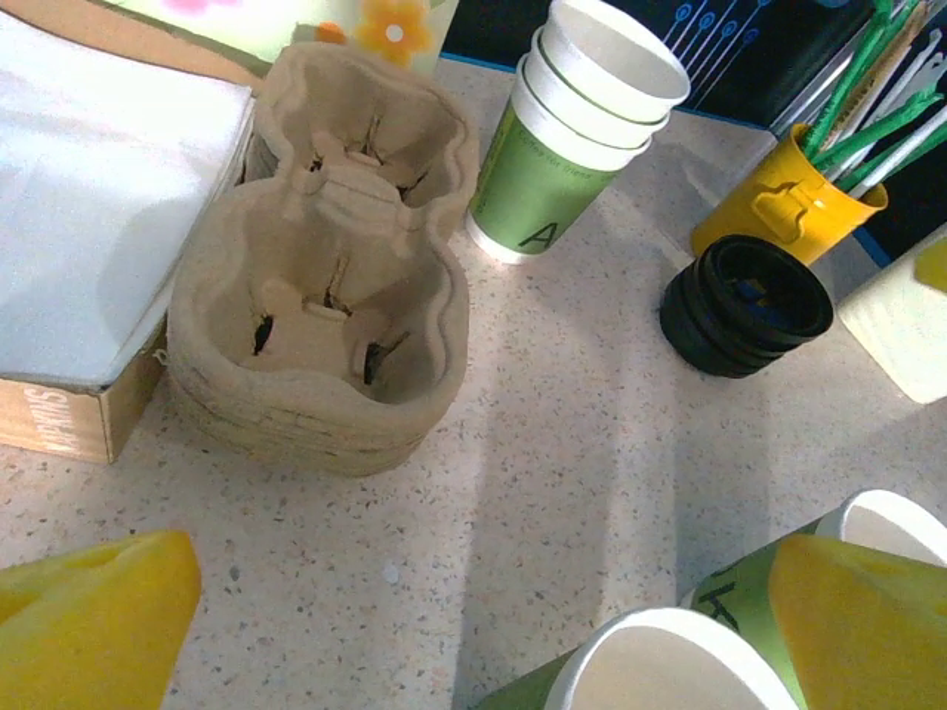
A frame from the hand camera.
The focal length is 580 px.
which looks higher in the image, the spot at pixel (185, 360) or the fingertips the spot at pixel (185, 360)
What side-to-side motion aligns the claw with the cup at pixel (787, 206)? 0.227 m to the right
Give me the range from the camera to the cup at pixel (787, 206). 0.426 m
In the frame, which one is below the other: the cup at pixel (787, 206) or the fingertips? the fingertips
